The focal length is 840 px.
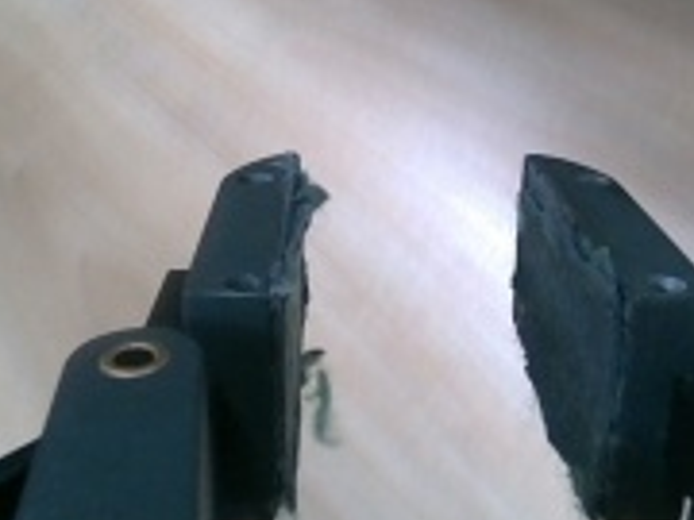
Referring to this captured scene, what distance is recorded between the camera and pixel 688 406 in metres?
0.08

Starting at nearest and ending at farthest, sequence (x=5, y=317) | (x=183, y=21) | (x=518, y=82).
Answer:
(x=518, y=82)
(x=5, y=317)
(x=183, y=21)

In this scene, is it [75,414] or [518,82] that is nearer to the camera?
[75,414]

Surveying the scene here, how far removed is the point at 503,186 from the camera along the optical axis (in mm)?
232

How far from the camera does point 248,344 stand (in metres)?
0.08

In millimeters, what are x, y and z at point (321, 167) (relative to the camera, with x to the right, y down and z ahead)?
(-8, -29, 260)

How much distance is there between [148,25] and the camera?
324 mm

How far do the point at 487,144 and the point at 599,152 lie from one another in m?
0.03

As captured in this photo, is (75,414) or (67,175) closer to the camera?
(75,414)

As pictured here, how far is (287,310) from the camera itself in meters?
0.08

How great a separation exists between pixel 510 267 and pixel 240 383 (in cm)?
15.3

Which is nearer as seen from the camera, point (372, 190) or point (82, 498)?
point (82, 498)

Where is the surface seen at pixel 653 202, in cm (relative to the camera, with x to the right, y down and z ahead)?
(7.8, -1.5, 21.4)

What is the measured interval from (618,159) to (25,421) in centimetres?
19.2

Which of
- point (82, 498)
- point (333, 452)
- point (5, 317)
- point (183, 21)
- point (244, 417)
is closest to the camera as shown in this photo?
point (82, 498)

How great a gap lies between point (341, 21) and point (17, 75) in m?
0.15

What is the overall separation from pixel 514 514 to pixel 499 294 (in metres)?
0.05

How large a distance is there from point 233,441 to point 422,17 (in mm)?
217

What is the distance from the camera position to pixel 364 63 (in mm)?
272

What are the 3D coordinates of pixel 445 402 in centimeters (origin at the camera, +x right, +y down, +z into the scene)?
(2.4, 3.5, 21.3)

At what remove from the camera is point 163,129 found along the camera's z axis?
0.29 metres

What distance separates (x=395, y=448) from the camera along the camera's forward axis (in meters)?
0.21

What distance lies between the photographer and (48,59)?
0.34 metres
